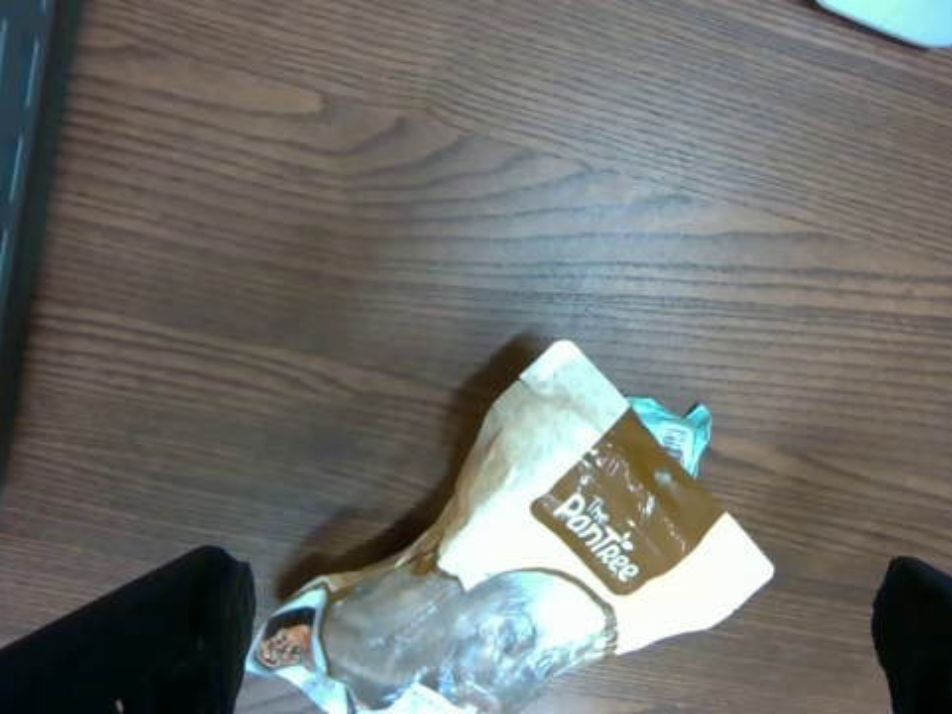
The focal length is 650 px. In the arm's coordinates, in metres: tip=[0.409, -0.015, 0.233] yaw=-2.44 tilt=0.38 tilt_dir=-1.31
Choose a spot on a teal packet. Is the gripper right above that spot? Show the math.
Teal packet: at (683, 433)
Spot straight below the gripper: (476, 370)
Offset right in the picture ≈ 0.104 m
Offset up in the picture ≈ -0.032 m
Picture right, in the arm's axes = (cos(yaw), sin(yaw)) = (cos(-2.44), sin(-2.44)) = (-0.764, -0.645)
Picture up, in the arm's axes = (-sin(yaw), cos(yaw)) = (0.645, -0.764)
Move = offset right × picture right + offset up × picture up = 0.104 × (-0.764, -0.645) + (-0.032) × (0.645, -0.764) = (-0.100, -0.043) m
Goal = tip + move = (0.409, -0.015) + (-0.100, -0.043) = (0.309, -0.058) m
Distance to move = √((-0.100)² + (-0.043)²) = 0.109 m
Lined up (within 0.02 m)? 0.109 ≥ 0.02, so no
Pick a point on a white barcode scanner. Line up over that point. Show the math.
White barcode scanner: at (931, 30)
Spot straight below the gripper: (476, 370)
Offset right in the picture ≈ 0.230 m
Offset up in the picture ≈ 0.175 m
Picture right, in the arm's axes = (cos(yaw), sin(yaw)) = (cos(-2.44), sin(-2.44)) = (-0.764, -0.645)
Picture up, in the arm's axes = (-sin(yaw), cos(yaw)) = (0.645, -0.764)
Move = offset right × picture right + offset up × picture up = 0.230 × (-0.764, -0.645) + 0.175 × (0.645, -0.764) = (-0.063, -0.282) m
Goal = tip + move = (0.409, -0.015) + (-0.063, -0.282) = (0.346, -0.297) m
Distance to move = √((-0.063)² + (-0.282)²) = 0.289 m
Already lined up (within 0.02 m)? 0.289 ≥ 0.02, so no
